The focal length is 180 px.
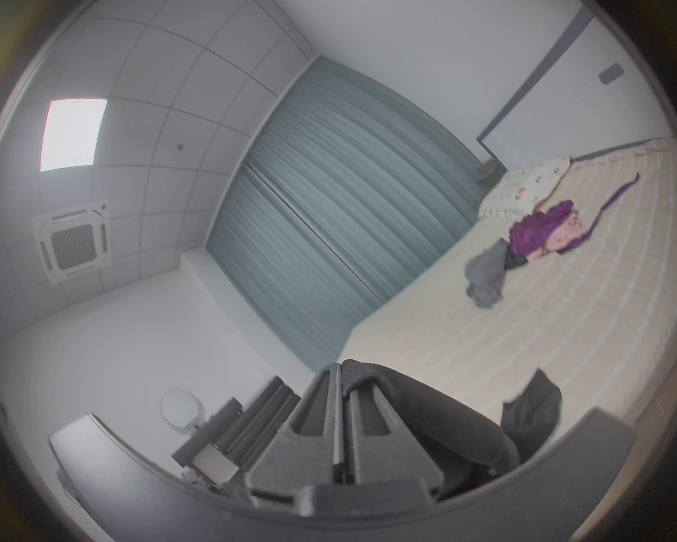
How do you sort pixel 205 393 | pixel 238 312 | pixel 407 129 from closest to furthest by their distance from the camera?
pixel 407 129
pixel 205 393
pixel 238 312

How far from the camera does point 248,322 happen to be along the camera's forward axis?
2500 millimetres

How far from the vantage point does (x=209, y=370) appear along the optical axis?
6.401 feet

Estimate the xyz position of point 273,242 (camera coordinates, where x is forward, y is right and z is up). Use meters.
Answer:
(2.235, -0.821, 0.359)

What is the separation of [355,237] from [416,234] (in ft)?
1.998

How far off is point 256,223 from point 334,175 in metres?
1.210

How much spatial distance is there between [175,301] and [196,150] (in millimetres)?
2119

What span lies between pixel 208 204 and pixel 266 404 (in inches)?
110.42

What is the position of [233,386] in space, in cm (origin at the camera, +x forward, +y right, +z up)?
(201.7, -142.4, -156.6)

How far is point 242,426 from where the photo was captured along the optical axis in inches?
58.74

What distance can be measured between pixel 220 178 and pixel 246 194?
1.465ft

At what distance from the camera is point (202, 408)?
1.565 meters

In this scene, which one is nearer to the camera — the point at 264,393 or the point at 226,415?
the point at 226,415

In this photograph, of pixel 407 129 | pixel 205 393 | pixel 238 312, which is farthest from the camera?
pixel 238 312

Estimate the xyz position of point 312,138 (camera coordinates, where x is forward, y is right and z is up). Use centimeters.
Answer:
(172.3, -27.8, 145.8)

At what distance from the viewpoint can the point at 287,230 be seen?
6.945ft

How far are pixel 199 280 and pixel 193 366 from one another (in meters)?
1.244

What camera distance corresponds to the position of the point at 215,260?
2.751m

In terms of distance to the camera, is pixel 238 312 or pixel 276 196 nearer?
pixel 276 196

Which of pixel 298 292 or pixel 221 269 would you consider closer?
pixel 298 292

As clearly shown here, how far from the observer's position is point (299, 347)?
8.470 feet

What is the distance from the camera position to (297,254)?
2.159 meters

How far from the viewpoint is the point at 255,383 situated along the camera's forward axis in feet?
7.348
